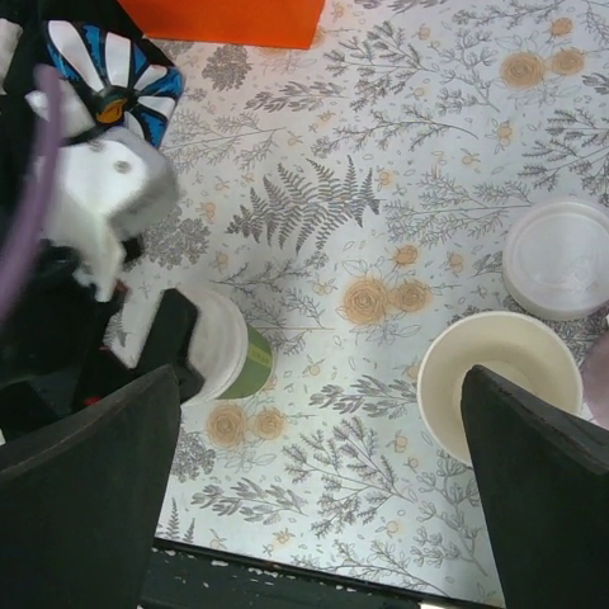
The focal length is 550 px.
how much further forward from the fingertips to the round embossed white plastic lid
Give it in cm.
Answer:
23.2 cm
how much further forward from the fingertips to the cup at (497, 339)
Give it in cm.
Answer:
10.8 cm
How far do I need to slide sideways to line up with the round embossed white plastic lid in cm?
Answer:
19.3 cm right
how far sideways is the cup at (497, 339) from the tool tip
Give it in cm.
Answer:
10.2 cm right
